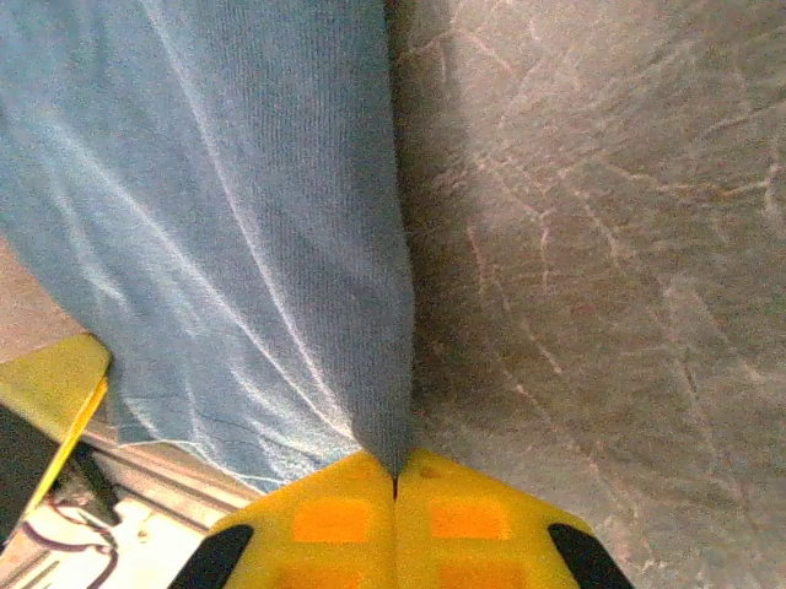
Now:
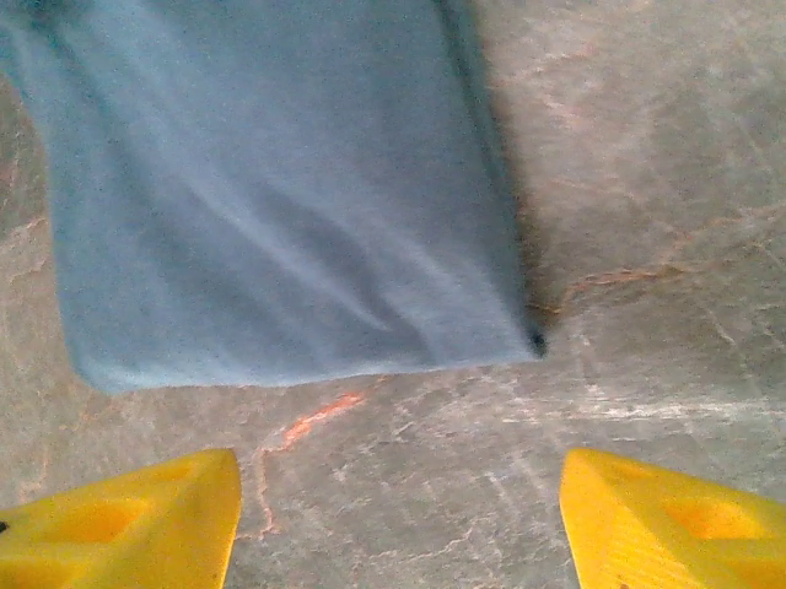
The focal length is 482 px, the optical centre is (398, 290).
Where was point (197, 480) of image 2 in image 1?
on the gripper
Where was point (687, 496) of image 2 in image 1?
on the gripper
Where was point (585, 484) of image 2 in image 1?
on the gripper
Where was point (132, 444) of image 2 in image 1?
out of view
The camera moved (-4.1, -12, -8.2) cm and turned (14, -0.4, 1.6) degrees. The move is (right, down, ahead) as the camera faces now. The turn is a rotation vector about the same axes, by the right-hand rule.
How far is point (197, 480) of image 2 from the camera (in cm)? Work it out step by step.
In image 1: it moves with the camera, so can't triangulate
Depth ≈ 7.6 cm
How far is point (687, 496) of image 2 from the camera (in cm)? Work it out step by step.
In image 1: it moves with the camera, so can't triangulate
Depth ≈ 7.1 cm
